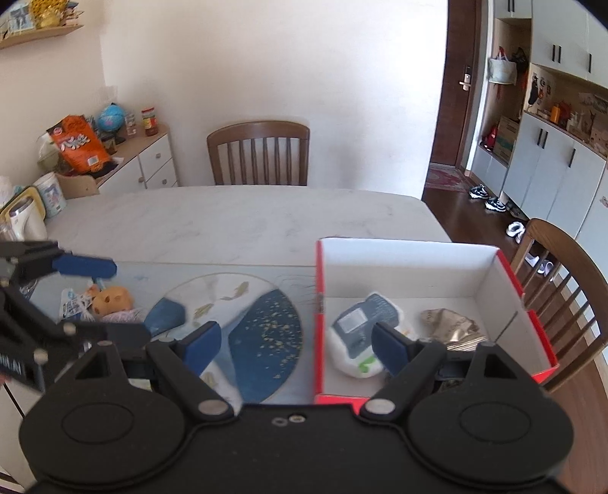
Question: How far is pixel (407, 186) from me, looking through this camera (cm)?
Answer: 132.6 centimeters

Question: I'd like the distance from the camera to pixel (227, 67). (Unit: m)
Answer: 0.990 meters

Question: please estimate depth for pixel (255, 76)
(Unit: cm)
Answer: 102.1 centimeters

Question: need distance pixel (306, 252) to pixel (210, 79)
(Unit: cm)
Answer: 102.0 centimeters

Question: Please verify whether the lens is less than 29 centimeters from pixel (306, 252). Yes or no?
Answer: no

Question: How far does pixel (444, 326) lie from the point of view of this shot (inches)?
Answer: 12.9 inches

